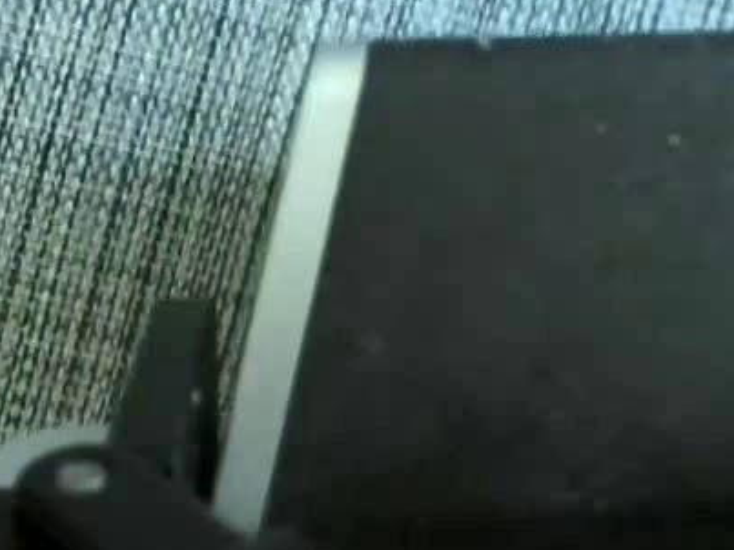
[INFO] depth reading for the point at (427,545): 14.0 cm
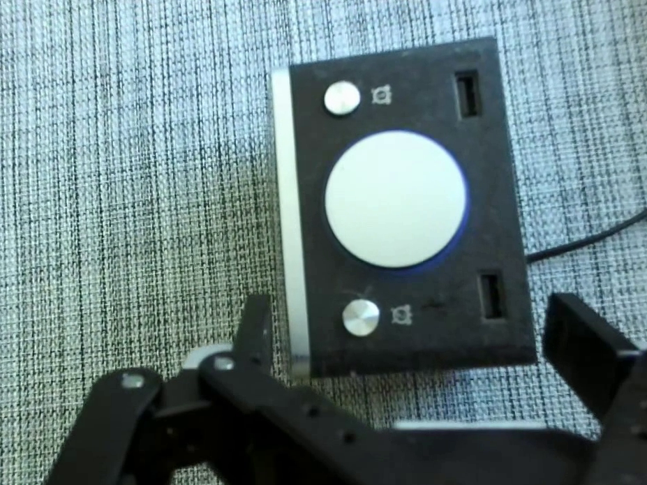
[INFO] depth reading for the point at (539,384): 19.3 cm
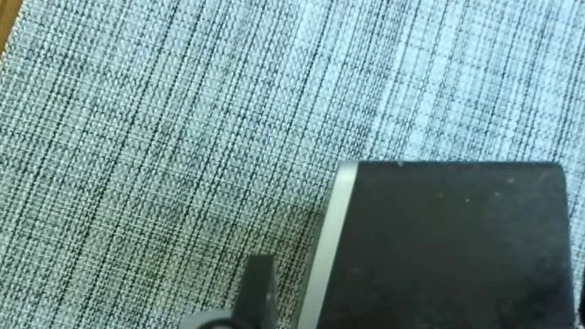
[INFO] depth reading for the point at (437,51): 27.1 cm
